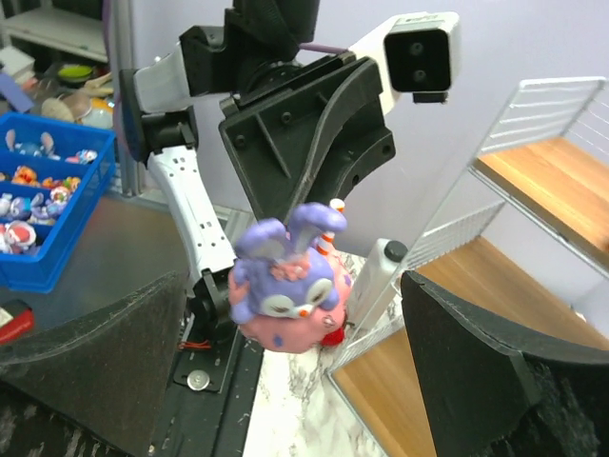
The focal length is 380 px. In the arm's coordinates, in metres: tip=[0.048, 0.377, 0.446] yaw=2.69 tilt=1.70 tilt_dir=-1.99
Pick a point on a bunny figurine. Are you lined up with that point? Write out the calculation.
Bunny figurine: at (288, 289)
Spot straight below the gripper: (291, 279)
Offset right in the picture ~ -0.003 m
Offset up in the picture ~ -0.010 m
Picture right, in the arm's axes = (cos(yaw), sin(yaw)) = (cos(2.69), sin(2.69)) = (-0.900, 0.436)
Picture up, in the arm's axes = (-sin(yaw), cos(yaw)) = (-0.436, -0.900)
Move = offset right * picture right + offset up * picture up = -0.003 * (-0.900, 0.436) + (-0.010) * (-0.436, -0.900) = (0.007, 0.008) m
Target = tip + move = (0.048, 0.377) + (0.007, 0.008) = (0.055, 0.385) m
Distance to move = sqrt(0.007**2 + 0.008**2) = 0.011 m
Lined up (within 0.02 m)? 0.011 < 0.02, so yes
